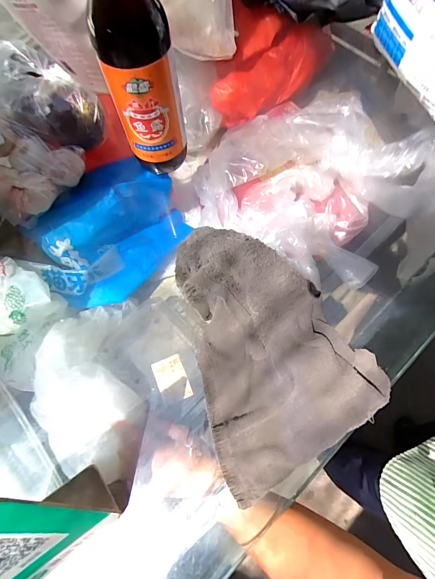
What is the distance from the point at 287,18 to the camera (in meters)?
0.54

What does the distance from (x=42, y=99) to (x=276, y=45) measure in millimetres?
401

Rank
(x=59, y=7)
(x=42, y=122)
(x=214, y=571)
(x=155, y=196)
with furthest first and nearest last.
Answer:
(x=155, y=196) > (x=42, y=122) > (x=59, y=7) > (x=214, y=571)

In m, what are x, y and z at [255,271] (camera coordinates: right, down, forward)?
(0.039, -0.019, 0.325)

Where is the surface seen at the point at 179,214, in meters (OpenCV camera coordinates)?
(-0.069, -0.136, 0.568)

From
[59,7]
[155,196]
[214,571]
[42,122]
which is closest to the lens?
[214,571]

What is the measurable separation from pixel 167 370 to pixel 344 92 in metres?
0.67

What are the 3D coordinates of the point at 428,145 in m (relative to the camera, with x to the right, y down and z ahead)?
(0.312, -0.213, 0.464)

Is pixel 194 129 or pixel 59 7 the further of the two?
pixel 194 129

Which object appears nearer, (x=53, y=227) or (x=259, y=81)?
(x=53, y=227)

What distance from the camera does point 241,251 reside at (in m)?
0.34

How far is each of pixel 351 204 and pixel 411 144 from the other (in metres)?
0.12

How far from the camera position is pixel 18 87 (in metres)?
0.42

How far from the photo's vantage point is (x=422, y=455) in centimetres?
57.4

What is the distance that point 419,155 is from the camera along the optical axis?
18.41 inches

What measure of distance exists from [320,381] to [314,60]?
22.92 inches

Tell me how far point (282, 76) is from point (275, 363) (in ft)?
1.66

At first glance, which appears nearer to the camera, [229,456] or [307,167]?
[229,456]

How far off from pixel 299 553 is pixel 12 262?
47.0 centimetres

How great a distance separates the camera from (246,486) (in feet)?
1.00

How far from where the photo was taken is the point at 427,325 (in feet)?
1.20

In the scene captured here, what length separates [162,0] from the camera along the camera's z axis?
41.7cm

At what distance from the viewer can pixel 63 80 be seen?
0.42 meters
